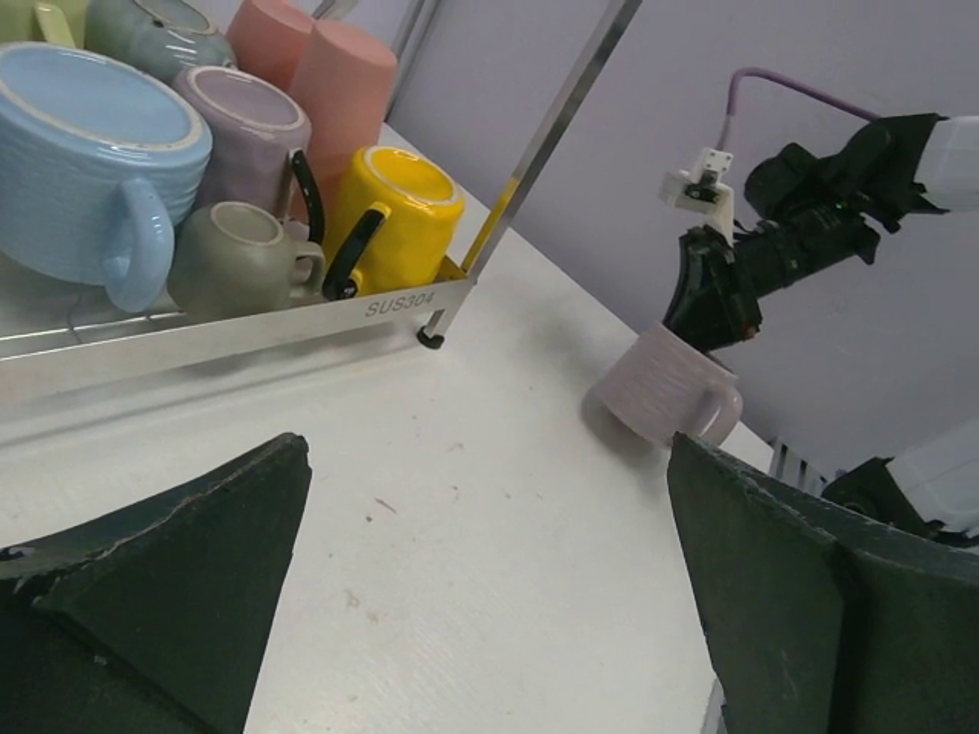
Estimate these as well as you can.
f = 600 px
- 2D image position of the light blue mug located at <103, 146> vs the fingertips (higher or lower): higher
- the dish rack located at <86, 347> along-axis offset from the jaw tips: 93 millimeters
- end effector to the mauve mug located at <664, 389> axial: 238 millimeters
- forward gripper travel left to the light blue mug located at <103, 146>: 169 millimeters
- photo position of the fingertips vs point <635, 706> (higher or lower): higher
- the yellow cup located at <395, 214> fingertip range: 266 millimeters
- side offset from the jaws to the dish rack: 180 millimeters to the left
